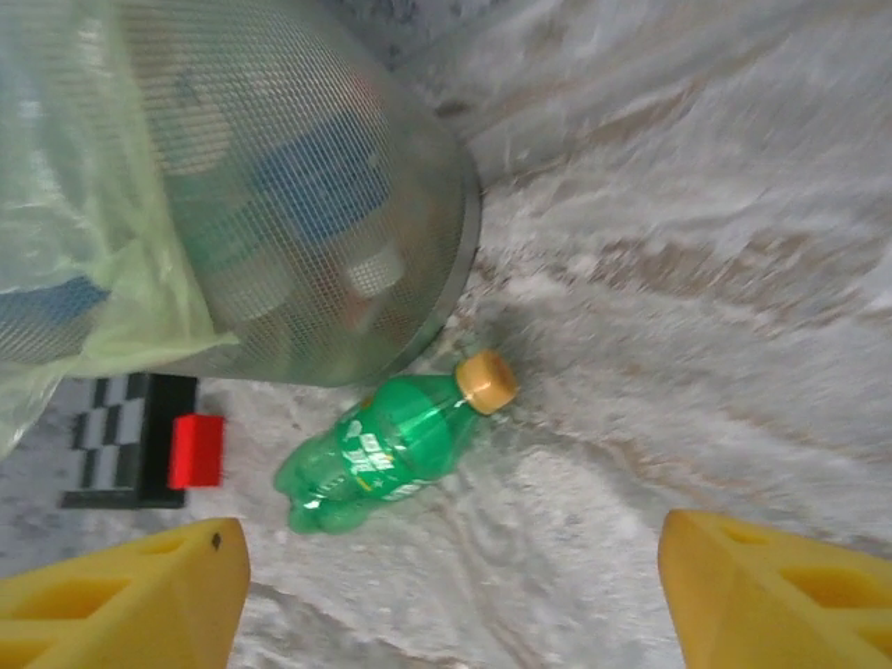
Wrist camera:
Is the claw currently positioned right of the green soda bottle?
(1) No
(2) Yes

(2) Yes

is the orange cap near (484,377) right of my fingertips?
(1) Yes
(2) No

(1) Yes

Does moving the gripper forward 9 cm result in the fingertips passing the green soda bottle?
(1) Yes
(2) No

(2) No

